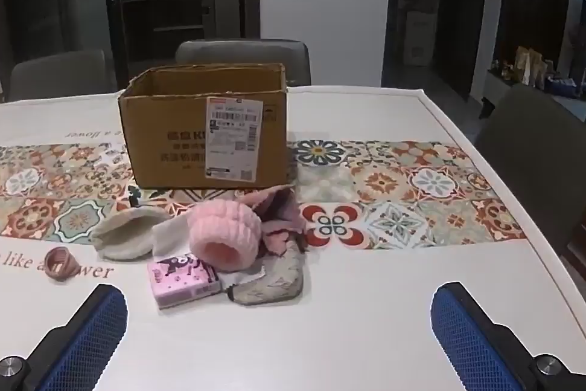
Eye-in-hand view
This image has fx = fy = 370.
gripper opening for the small pink scrunchie at (224, 228) = 73 millimetres.
the small pink scrunchie at (224, 228) camera range = 358 millimetres.
